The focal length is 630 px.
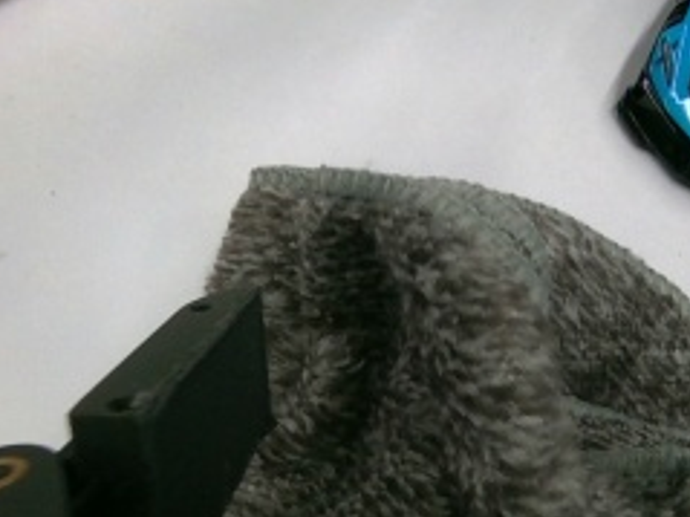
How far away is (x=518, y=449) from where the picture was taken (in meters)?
0.078

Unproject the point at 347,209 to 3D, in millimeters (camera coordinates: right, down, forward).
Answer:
(1, -8, 110)

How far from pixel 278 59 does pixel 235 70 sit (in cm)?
1.4

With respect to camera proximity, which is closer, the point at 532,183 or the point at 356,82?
the point at 532,183

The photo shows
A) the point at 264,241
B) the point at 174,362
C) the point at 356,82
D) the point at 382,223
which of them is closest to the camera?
the point at 174,362

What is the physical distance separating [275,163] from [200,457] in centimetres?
12.2

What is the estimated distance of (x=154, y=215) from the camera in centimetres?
18.1

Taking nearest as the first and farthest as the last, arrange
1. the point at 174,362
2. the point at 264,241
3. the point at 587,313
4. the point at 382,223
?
the point at 174,362 < the point at 382,223 < the point at 587,313 < the point at 264,241

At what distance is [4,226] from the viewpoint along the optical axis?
18.2 cm

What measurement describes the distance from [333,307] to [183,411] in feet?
0.184

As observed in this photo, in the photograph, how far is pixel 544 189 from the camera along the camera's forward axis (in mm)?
177

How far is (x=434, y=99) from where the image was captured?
0.637 feet

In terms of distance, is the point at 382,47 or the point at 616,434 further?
the point at 382,47

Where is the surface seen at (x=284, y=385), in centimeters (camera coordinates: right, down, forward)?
(-1.2, 2.6, 12.9)

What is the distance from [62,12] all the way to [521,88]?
14.8 centimetres

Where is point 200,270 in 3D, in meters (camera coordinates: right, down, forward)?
(-0.037, 0.003, 0.172)

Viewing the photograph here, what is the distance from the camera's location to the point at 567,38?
0.203 metres

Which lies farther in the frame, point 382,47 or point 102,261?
point 382,47

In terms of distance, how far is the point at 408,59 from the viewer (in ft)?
0.664

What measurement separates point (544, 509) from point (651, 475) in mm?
46

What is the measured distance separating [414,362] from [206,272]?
0.268 feet

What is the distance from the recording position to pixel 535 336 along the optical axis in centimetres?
8.6

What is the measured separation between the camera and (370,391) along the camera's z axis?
11.9 cm
